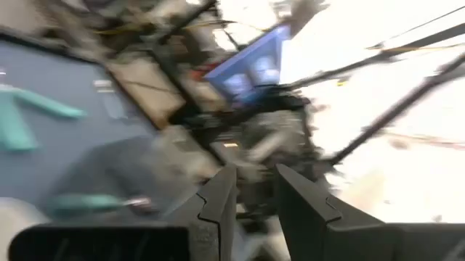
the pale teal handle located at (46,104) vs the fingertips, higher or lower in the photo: higher
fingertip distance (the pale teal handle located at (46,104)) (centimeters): 42.8
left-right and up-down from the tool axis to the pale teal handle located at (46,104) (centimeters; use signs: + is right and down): -32.2, 3.1
